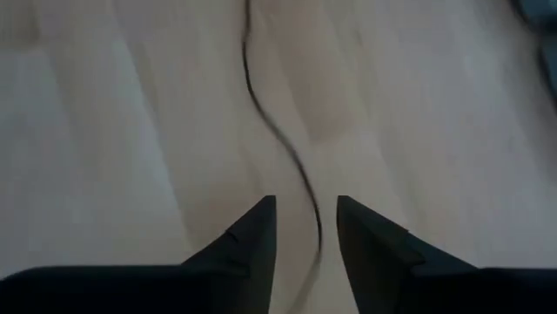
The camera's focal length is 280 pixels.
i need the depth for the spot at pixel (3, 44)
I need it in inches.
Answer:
approximately 6.2in
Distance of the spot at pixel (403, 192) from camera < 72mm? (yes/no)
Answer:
no
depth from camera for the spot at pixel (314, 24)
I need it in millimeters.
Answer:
approximately 186mm
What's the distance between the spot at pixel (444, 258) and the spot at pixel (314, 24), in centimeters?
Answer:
approximately 16.7cm
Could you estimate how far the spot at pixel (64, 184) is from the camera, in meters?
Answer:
approximately 0.151m
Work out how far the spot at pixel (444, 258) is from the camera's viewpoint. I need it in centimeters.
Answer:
approximately 6.1cm
